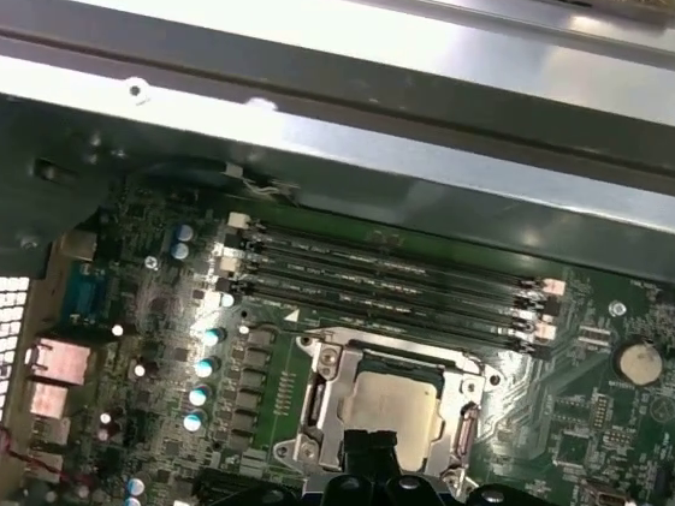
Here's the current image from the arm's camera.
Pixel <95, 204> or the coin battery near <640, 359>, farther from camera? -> Between pixel <95, 204> and the coin battery near <640, 359>, the more distant from the lens is the coin battery near <640, 359>.
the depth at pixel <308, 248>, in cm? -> Pixel <308, 248> sits 23cm from the camera.
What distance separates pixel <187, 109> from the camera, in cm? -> From the viewpoint of this photo, pixel <187, 109> is 9cm away.
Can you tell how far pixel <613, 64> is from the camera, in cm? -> The camera sees pixel <613, 64> at a depth of 26cm.
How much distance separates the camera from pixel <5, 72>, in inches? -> From where the picture was taken, pixel <5, 72> is about 3in away.
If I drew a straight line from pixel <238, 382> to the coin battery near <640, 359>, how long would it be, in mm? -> Taking depth into account, pixel <238, 382> and the coin battery near <640, 359> are 194mm apart.
